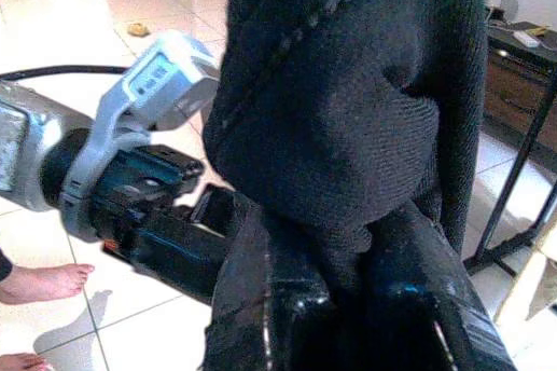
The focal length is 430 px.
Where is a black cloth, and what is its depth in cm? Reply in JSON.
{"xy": [345, 119], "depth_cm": 5.6}
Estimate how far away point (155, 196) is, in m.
0.197
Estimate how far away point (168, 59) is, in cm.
17.4
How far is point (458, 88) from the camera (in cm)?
6.7
